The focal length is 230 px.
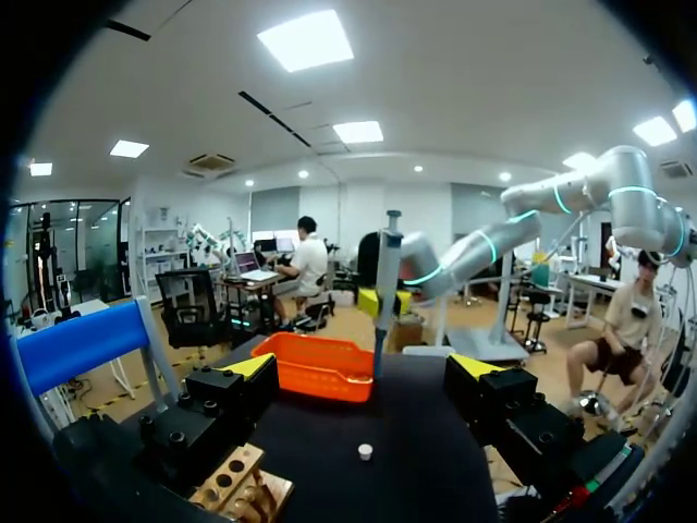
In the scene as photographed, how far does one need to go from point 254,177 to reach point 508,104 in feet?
15.52

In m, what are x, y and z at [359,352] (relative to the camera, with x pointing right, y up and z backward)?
(0.001, -0.206, -0.569)

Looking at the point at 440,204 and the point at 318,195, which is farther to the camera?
the point at 318,195

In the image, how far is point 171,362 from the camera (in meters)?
1.59

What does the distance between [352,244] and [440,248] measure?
6.699 ft

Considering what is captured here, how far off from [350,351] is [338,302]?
318.5cm

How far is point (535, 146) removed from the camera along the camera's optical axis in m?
2.31

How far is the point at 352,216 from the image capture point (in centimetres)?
521.6

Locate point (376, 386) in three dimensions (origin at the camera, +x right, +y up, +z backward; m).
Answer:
(0.041, -0.280, -0.519)

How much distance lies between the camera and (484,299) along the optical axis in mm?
4245

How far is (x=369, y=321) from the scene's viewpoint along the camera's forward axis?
310.6 centimetres

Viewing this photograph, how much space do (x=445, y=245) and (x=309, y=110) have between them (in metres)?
4.07

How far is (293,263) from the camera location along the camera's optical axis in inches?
95.46

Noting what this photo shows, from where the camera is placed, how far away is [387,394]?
1.585 feet

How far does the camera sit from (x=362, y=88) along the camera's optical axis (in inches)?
69.87

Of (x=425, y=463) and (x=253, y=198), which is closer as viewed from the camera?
(x=425, y=463)

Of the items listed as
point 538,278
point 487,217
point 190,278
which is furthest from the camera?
point 487,217

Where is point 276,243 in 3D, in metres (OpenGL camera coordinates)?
(-2.189, 0.753, -5.760)

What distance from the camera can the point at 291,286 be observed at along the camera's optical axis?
8.494 feet

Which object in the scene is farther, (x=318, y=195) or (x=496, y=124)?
(x=318, y=195)

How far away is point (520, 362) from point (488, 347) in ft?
1.29

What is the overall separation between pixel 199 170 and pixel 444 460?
16.780 ft

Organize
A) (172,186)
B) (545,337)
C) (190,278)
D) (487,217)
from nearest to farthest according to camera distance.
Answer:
(190,278) < (545,337) < (172,186) < (487,217)
